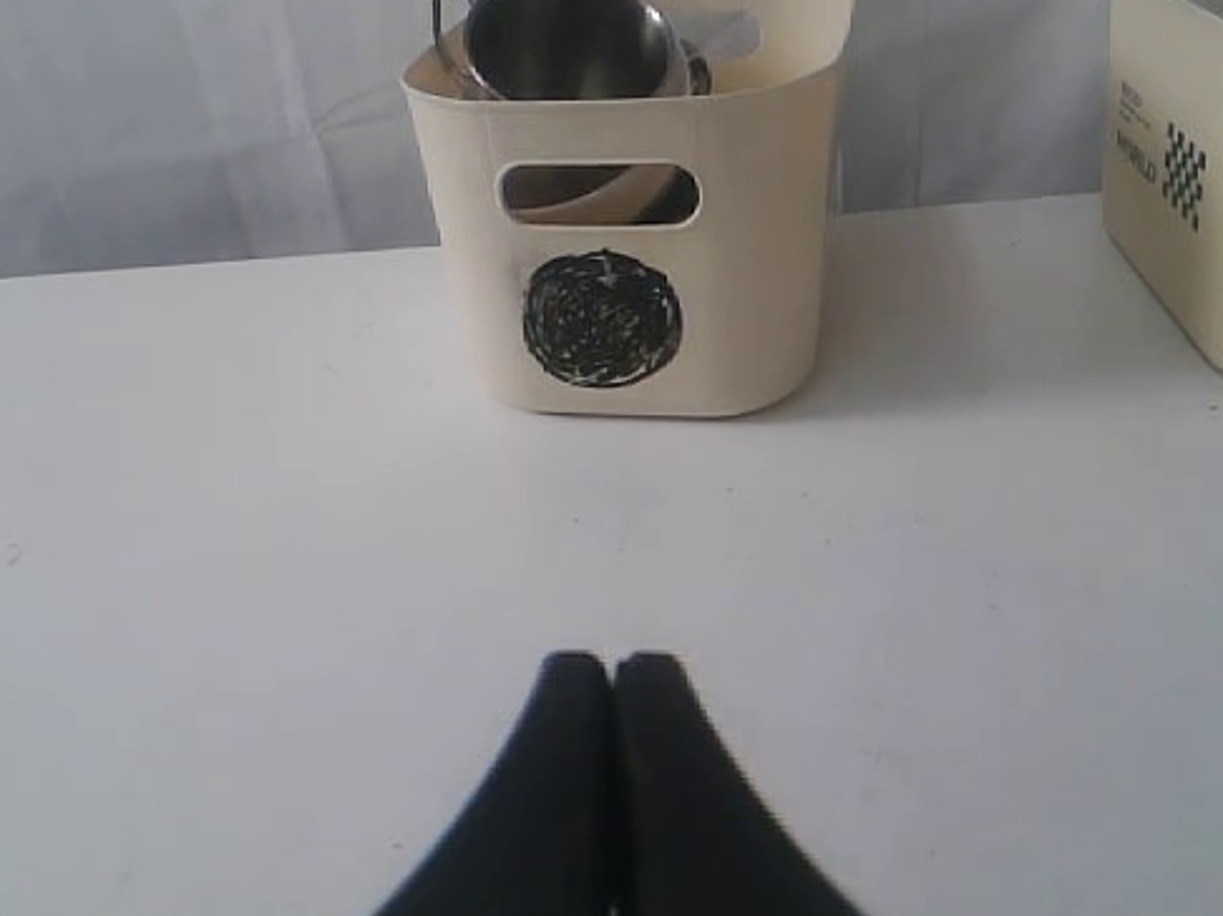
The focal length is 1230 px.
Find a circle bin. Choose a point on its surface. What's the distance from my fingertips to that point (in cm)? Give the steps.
Where the fingertips would meet: at (611, 743), depth ≈ 12.0 cm
Circle bin: at (685, 318), depth ≈ 49.2 cm
Ahead = object depth - fingertip depth = 49.2 - 12.0 = 37.2 cm
Right of the fingertips ≈ 3.5 cm
Down from the fingertips ≈ -7.0 cm
Straight-line distance = √(ahead² + right² + down²) = √(37.2² + 3.5² + (-7.0)²) = 38.0 cm
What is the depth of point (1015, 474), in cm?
47.2
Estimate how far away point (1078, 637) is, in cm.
39.1
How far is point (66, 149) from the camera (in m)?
0.777
